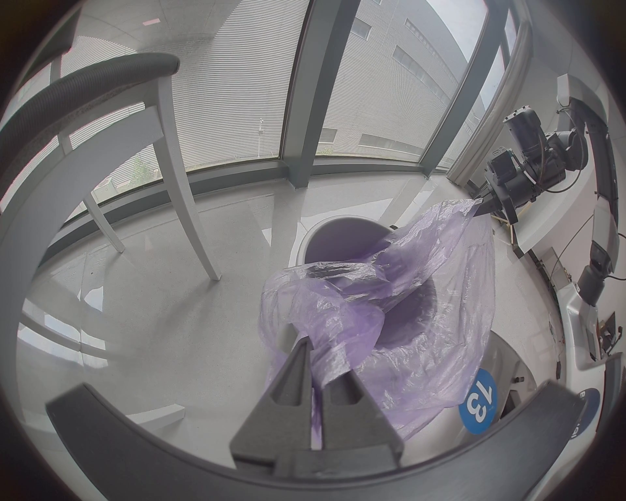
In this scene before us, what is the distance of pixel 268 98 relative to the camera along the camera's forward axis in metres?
0.471

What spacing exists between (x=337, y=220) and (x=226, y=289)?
0.318 m

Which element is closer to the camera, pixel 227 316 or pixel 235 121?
pixel 227 316

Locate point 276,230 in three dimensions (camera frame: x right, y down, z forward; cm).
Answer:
(-11.4, -6.7, 53.8)

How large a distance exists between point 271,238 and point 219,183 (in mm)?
313

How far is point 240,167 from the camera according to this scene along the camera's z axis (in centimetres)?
60.2

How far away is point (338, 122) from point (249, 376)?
1006mm

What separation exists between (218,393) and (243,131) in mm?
793

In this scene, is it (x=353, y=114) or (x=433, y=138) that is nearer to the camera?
(x=353, y=114)

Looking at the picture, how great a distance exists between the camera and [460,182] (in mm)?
1571

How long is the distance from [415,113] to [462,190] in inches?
55.43

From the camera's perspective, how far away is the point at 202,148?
1.610 ft

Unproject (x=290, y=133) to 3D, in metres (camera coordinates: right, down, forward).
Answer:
(-0.082, -0.452, 0.569)

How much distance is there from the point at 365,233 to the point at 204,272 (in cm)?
40.3

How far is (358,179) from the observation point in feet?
2.888

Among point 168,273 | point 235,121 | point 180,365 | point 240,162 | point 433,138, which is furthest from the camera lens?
point 433,138

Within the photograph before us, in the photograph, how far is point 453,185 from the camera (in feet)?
5.169

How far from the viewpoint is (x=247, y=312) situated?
14.72 inches

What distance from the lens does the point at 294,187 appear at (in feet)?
2.255

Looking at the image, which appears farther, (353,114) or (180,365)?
(353,114)

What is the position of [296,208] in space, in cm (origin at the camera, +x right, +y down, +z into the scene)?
(-5.8, -15.9, 61.9)

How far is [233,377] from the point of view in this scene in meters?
0.283

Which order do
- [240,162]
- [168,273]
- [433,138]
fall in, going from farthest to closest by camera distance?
[433,138] → [240,162] → [168,273]
